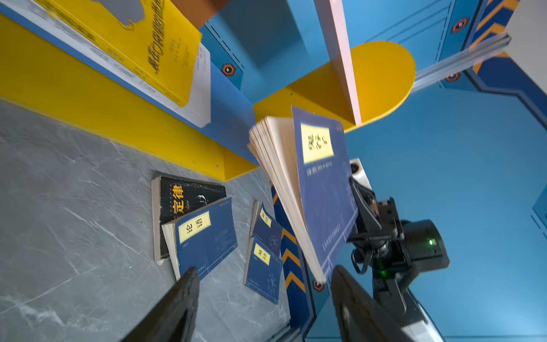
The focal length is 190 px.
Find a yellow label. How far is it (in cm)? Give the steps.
Position in the image: (316, 136)
Edge pixels: (315, 126), (318, 160)
Size in pixels = sqrt((318 - 315)**2 + (160 - 126)**2) = 34 px
Real size ~ 3.3 cm
Depth = focal length * real size / size in pixels = 190 * 3.3 / 34 = 18.4 cm
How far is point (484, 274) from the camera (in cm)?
53.3
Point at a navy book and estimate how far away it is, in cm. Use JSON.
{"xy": [265, 264], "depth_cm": 62.5}
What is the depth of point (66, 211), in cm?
26.8
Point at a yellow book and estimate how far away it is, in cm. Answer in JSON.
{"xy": [141, 31], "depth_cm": 24.5}
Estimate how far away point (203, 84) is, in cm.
35.4
